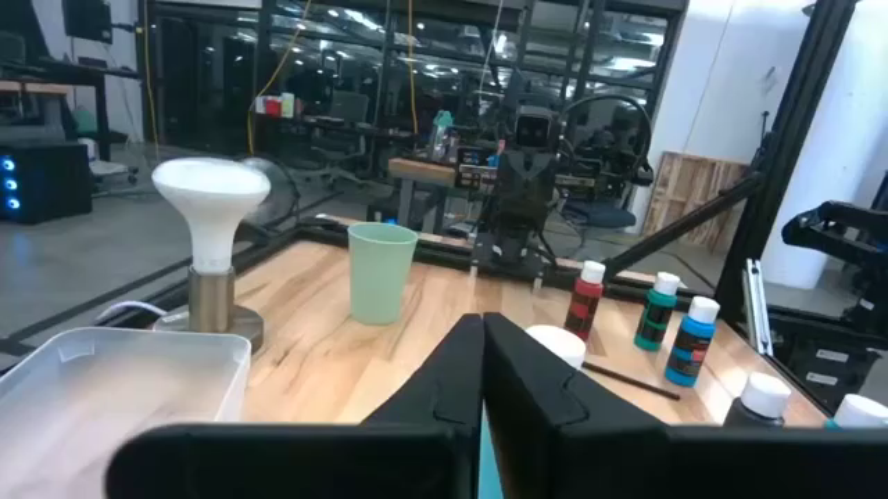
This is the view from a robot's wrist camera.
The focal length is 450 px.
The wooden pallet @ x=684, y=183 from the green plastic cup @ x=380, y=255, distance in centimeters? 454.3 centimetres
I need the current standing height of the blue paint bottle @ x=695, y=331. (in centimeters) 9.8 centimetres
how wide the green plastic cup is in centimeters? 6.5 centimetres
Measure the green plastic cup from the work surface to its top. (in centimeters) 10.6 centimetres
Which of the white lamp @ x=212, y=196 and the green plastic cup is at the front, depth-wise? The white lamp
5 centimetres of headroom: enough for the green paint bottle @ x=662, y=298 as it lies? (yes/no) No
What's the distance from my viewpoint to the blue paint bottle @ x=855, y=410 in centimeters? 31.8 centimetres
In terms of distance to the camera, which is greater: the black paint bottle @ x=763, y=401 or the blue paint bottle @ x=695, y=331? The blue paint bottle
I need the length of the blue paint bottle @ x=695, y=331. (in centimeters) 10.4 centimetres
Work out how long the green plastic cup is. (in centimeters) 12.0 centimetres
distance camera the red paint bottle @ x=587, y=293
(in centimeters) 56.1 centimetres
